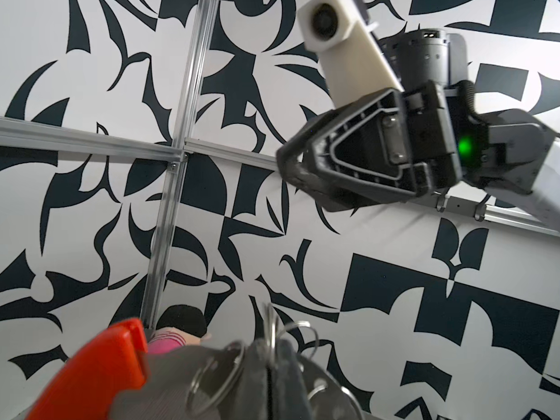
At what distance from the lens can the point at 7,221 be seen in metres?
0.407

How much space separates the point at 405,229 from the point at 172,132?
1.960 feet

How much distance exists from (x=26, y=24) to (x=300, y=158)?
0.425 meters

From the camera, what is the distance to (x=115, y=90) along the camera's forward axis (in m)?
0.530

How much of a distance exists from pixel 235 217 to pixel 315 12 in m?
0.612

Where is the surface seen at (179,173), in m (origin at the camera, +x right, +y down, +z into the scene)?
(-0.261, -0.092, 0.773)

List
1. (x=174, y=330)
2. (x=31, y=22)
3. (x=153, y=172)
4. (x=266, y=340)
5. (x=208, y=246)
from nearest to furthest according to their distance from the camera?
(x=266, y=340) → (x=31, y=22) → (x=174, y=330) → (x=153, y=172) → (x=208, y=246)

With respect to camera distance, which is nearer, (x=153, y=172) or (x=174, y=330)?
(x=174, y=330)

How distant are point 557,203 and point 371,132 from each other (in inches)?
8.88

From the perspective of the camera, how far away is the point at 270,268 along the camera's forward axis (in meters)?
0.770

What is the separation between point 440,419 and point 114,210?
0.830 metres

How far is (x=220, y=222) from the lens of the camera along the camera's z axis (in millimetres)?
782

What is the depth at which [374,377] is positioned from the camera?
74.9cm

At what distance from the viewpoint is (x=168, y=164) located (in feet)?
2.492

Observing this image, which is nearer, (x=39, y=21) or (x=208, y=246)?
(x=39, y=21)

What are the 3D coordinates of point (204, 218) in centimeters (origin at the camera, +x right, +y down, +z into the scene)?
(-19.7, 1.9, 78.9)

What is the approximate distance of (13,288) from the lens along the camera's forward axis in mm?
443

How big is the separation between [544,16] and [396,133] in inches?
28.56

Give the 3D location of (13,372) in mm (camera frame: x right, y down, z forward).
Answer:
(-415, 235, 475)

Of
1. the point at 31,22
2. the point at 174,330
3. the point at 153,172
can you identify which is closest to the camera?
the point at 31,22

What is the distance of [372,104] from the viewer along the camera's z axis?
17.9 cm

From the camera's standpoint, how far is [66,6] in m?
0.399
